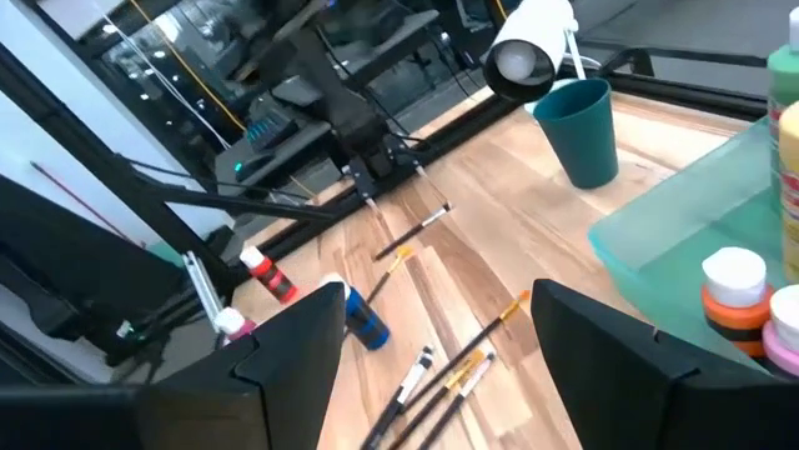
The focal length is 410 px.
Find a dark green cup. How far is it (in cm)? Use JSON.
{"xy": [572, 135], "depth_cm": 43.2}
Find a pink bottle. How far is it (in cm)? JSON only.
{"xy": [234, 325], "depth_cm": 47.9}
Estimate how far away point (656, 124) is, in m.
0.511
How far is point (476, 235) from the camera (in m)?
0.522
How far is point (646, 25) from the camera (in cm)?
278.5
